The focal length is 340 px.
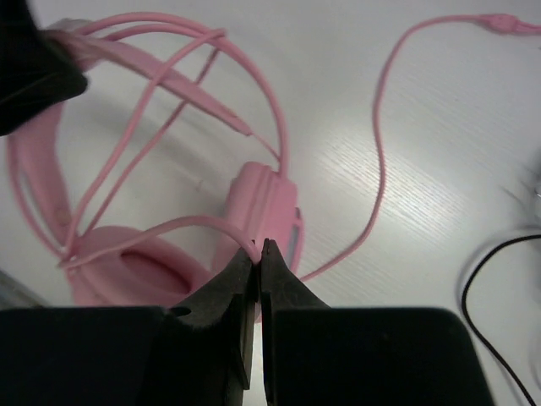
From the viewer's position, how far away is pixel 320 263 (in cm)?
33.7

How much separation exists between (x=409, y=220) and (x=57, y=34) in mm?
320

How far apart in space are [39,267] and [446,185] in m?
0.424

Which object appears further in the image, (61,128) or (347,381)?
(61,128)

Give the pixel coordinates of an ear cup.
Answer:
(266, 208)

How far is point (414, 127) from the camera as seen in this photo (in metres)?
0.339

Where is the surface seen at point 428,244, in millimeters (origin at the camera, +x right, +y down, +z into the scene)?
(158, 39, 337)

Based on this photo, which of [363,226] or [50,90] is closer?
[50,90]

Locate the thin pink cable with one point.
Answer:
(382, 161)

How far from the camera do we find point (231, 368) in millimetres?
58

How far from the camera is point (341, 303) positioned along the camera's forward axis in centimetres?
33.6

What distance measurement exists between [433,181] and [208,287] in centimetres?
30.9

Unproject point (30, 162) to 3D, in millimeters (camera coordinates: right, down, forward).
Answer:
(-154, -27, 210)

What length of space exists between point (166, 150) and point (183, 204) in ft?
0.190

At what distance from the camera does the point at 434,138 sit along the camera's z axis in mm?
339

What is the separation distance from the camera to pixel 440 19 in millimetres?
340

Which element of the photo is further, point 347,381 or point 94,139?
point 94,139

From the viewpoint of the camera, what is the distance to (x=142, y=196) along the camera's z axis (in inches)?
13.34

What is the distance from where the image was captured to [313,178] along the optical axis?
1.110 feet
